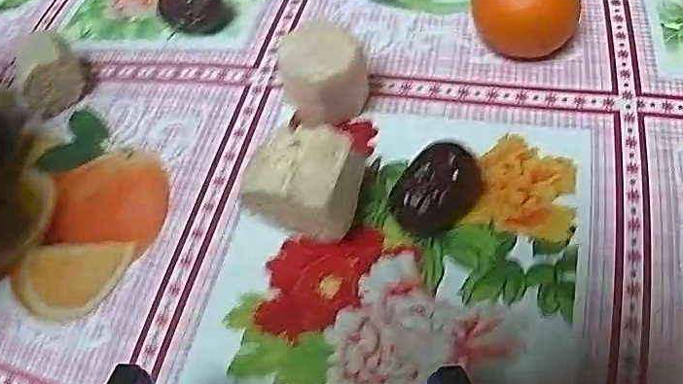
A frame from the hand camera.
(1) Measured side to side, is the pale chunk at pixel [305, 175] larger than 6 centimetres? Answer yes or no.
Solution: no
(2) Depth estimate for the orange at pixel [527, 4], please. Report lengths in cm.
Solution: 16 centimetres from the camera.
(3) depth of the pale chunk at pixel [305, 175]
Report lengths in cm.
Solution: 14 centimetres from the camera.
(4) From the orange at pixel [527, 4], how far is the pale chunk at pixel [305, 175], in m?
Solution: About 0.09 metres apart.
